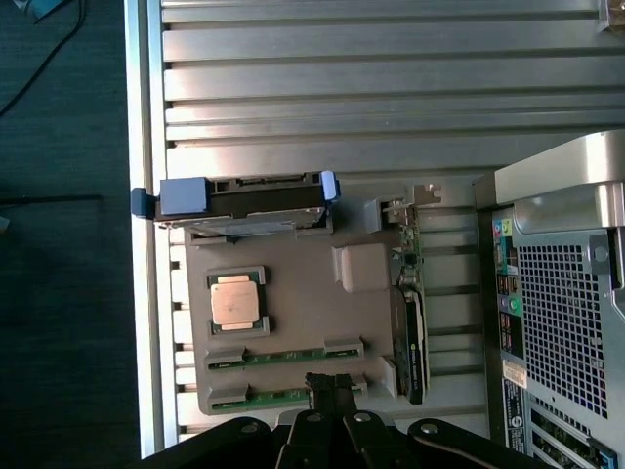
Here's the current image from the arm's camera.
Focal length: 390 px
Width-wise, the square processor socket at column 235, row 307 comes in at 43 mm.
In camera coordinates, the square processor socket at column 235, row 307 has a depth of 355 mm.
